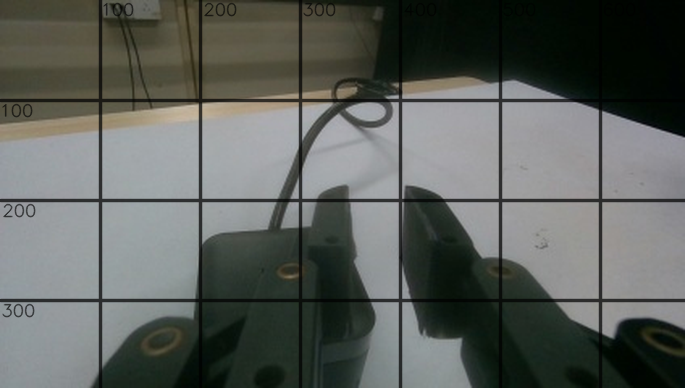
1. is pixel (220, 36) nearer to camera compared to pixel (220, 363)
nope
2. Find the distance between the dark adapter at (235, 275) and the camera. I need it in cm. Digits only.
13.3
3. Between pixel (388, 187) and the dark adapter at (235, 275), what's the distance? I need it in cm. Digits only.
19.4
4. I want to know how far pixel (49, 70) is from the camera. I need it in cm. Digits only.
110.2
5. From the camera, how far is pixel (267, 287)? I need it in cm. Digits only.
7.3
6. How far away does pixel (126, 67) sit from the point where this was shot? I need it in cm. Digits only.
121.0
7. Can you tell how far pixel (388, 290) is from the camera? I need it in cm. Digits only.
21.2
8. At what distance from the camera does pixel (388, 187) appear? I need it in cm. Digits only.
30.6
